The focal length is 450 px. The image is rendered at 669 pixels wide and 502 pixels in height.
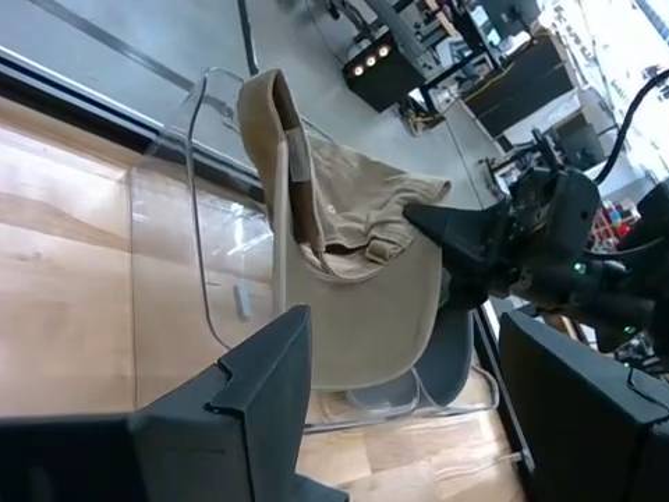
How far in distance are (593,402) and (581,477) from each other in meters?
0.014

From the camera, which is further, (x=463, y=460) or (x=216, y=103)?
(x=463, y=460)

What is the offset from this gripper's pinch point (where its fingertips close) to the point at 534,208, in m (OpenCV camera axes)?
(0.117, -0.050, 0.193)

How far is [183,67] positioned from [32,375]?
2162mm

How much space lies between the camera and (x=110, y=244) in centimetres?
33.2

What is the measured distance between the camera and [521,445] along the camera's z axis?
69.8 cm

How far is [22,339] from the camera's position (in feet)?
0.867

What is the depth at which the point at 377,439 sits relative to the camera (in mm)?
454

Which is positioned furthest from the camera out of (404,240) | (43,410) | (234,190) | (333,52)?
(333,52)

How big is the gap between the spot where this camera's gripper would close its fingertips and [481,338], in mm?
734

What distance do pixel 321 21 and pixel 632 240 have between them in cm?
405.2

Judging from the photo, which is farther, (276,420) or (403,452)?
(403,452)

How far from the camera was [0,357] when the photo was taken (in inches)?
9.94

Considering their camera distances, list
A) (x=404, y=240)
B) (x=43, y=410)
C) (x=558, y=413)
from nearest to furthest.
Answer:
(x=558, y=413) < (x=43, y=410) < (x=404, y=240)

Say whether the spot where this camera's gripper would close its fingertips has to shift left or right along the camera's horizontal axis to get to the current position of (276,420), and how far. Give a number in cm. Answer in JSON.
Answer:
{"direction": "left", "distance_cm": 3.1}

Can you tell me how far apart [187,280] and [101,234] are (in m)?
0.087

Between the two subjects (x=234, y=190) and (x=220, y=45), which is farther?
(x=220, y=45)

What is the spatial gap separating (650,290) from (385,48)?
360.5 centimetres

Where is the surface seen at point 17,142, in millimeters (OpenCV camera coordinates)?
(-206, -70, 316)

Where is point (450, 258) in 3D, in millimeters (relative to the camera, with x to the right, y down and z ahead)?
(90, 6, 341)

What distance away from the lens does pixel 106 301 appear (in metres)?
0.310

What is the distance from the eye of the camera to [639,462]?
0.056m

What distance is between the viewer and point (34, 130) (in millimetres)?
329

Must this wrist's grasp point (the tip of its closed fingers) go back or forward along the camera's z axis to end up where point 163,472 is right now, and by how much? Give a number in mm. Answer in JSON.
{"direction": "back", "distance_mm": 64}

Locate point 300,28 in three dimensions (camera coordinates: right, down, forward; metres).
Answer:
(-0.252, -1.691, 3.477)

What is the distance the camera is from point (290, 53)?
3106mm

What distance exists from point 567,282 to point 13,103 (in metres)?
0.410
